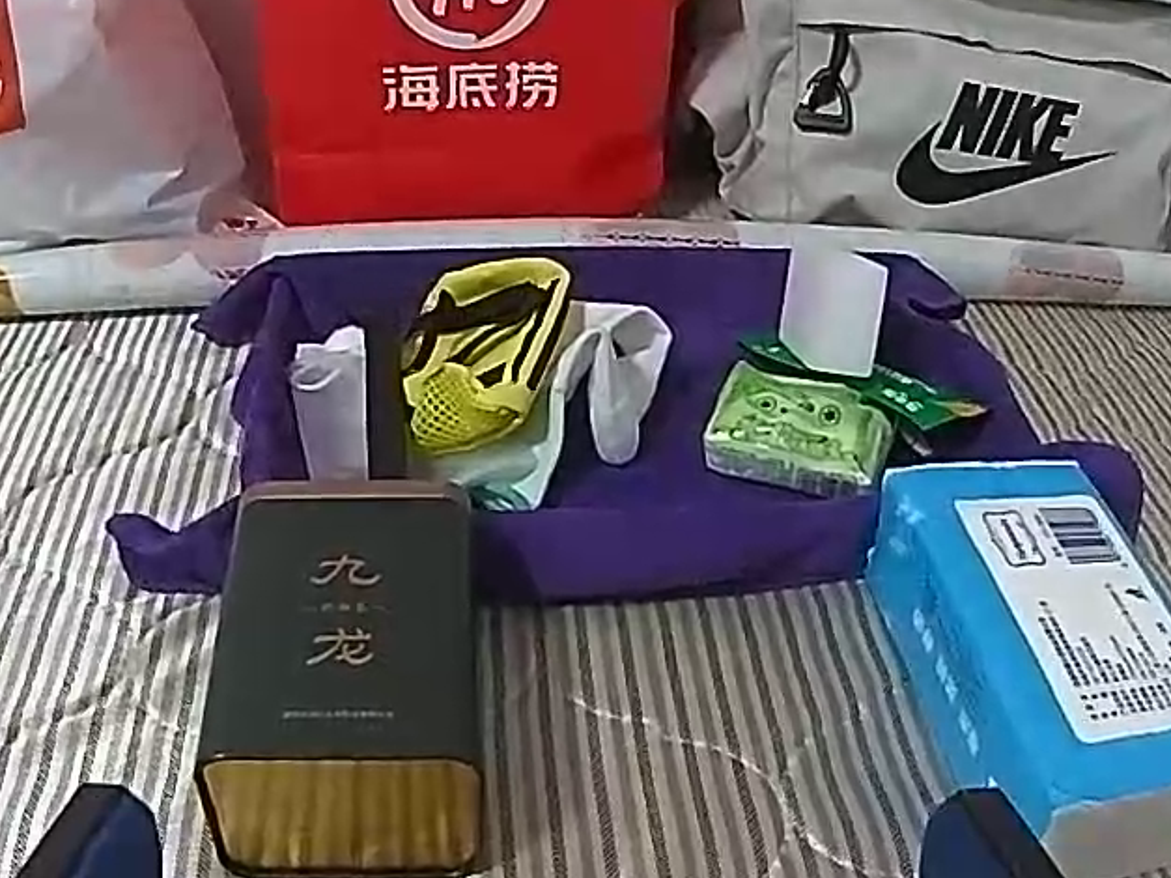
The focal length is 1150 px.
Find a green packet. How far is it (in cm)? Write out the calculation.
Pixel: (794, 434)
Endpoints: (713, 413), (889, 453)
Size in the image = sqrt((889 - 713)^2 + (453 - 413)^2) = 180 px
Physical size: about 7.7 cm
Distance from the camera = focal length * physical size / size in the image = 1150 * 7.7 / 180 = 49.2 cm
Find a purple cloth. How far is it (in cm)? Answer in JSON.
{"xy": [658, 525], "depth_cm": 41.7}
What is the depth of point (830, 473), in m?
0.464
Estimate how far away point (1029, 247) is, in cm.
61.7
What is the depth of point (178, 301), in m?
0.569
